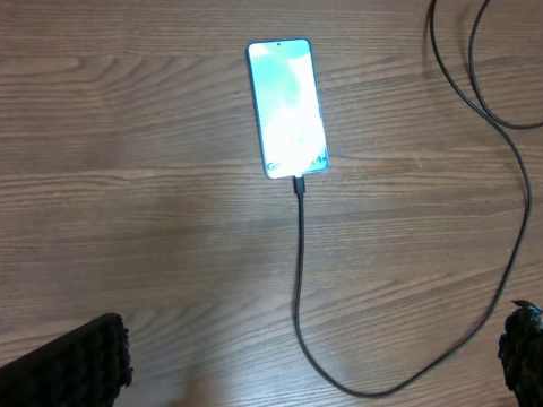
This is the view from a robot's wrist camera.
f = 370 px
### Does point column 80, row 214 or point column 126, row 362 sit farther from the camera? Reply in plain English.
The farther one is point column 80, row 214.

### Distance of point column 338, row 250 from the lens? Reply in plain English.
Roughly 45.1 centimetres.

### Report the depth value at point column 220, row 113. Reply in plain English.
Approximately 43.3 centimetres.

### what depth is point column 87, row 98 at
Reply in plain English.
Approximately 41.9 centimetres.

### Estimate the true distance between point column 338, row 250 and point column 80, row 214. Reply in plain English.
The distance is about 29.7 centimetres.

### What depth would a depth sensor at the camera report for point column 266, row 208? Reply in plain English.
The depth is 44.1 centimetres.

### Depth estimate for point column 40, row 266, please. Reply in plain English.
It's roughly 41.9 centimetres from the lens.

